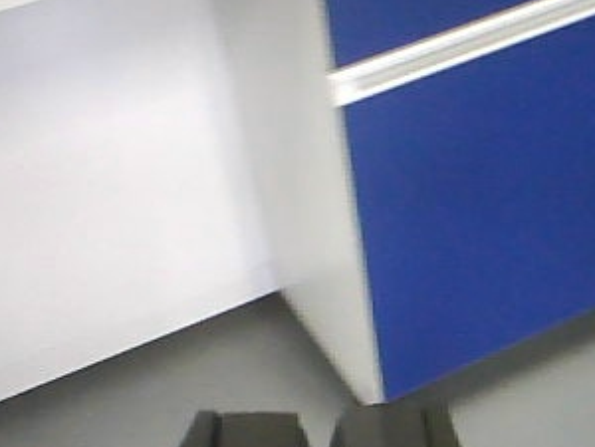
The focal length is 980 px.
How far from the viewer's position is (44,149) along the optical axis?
1199mm

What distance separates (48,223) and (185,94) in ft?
0.789

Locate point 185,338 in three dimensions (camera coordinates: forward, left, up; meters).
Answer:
(1.416, 0.162, -0.168)

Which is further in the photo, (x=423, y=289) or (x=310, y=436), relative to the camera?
(x=310, y=436)

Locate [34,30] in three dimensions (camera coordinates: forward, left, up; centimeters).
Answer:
(112.2, 29.9, 21.9)

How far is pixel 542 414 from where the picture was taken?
120.0 centimetres

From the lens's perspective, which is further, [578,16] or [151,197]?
[151,197]

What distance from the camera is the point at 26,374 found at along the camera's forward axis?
1354mm

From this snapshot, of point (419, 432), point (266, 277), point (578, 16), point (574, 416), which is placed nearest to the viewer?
point (419, 432)

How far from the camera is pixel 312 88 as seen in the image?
97.2 centimetres

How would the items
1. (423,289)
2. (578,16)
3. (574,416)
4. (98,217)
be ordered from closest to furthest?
1. (578,16)
2. (423,289)
3. (574,416)
4. (98,217)

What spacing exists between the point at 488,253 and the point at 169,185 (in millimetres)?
438

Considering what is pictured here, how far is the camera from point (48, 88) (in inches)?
45.75

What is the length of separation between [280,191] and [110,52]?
26.5 cm

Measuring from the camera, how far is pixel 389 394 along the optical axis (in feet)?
3.795

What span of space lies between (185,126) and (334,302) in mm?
301

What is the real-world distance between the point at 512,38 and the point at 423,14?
0.113 metres

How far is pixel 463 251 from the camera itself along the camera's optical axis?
43.09 inches

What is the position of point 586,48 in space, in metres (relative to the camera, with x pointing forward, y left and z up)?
(1.028, -0.306, 0.185)

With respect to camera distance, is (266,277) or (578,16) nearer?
(578,16)

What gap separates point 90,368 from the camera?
4.586ft

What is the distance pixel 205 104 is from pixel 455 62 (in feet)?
1.308

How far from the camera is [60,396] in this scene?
1.363 meters
